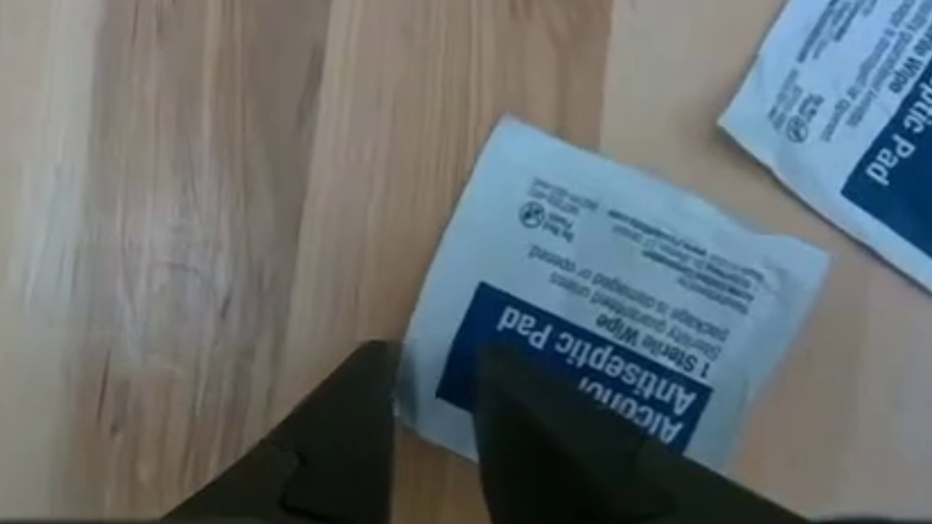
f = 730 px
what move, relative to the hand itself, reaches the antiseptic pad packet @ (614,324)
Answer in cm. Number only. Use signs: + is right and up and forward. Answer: +2.3, +1.2, -0.7
